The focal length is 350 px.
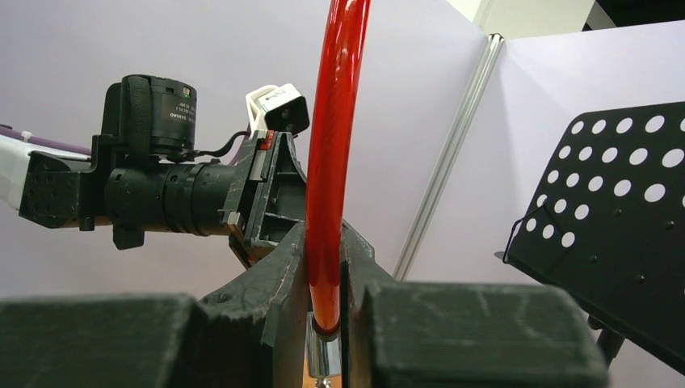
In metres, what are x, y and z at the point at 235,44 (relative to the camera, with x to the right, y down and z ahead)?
(-0.195, -0.278, 0.652)

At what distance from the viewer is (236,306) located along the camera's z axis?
0.068 m

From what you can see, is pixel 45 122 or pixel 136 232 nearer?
pixel 136 232

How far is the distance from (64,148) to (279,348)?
42.6cm

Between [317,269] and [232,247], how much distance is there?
0.138 m

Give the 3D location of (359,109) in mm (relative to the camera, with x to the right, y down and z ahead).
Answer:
(49, -191, 804)

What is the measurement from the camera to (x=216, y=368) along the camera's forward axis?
4.4 centimetres

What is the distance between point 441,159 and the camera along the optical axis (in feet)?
3.124

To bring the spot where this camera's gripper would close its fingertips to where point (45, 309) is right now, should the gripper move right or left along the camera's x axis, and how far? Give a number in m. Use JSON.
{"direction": "left", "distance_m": 0.022}

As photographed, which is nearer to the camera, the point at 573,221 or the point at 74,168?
the point at 74,168

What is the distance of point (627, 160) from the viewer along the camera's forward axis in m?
0.442

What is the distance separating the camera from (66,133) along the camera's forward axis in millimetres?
567

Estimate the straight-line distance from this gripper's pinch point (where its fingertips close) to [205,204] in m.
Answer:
0.138

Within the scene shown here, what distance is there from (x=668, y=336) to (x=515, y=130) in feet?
1.910

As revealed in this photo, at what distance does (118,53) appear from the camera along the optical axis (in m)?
0.574

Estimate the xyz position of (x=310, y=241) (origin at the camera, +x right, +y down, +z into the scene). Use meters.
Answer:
(-0.009, 0.016, 0.113)

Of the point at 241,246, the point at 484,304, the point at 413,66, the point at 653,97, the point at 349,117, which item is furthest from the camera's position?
the point at 413,66

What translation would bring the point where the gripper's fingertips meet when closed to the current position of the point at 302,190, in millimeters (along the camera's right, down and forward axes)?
(-21, -19, 110)

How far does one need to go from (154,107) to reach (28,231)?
1.691 ft

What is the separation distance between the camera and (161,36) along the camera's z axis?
1.954 ft

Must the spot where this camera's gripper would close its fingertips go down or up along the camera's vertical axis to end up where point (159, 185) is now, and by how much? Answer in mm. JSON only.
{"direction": "up", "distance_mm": 23}

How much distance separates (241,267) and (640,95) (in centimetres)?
84.9

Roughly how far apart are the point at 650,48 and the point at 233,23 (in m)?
0.767

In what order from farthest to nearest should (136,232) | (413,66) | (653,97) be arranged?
(413,66)
(653,97)
(136,232)

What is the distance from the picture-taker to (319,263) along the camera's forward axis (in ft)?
0.377

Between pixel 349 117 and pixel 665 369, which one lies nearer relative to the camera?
pixel 349 117

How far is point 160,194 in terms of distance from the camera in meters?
0.258
